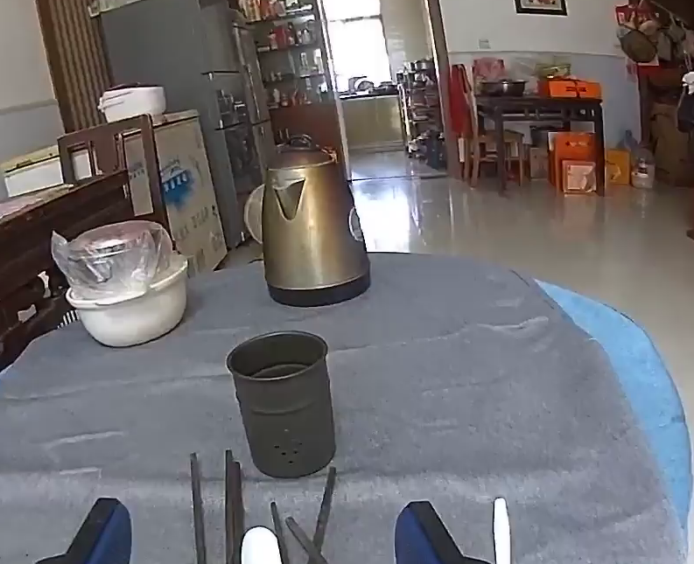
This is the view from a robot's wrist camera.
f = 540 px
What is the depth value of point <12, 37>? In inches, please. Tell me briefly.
Along the camera's viewing axis, point <12, 37> is 79.3in out.
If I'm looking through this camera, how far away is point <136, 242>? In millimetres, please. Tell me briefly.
From where the picture was taken, point <136, 242> is about 675mm away.
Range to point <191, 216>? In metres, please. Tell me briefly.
The camera sees point <191, 216> at a depth of 2.503m.
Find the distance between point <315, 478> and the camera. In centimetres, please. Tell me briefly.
From the lens, point <315, 478> is about 42.1cm away.
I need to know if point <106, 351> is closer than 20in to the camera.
No
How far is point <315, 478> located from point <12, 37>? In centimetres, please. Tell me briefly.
From point <315, 478> to point <12, 37> it is 258.8cm.
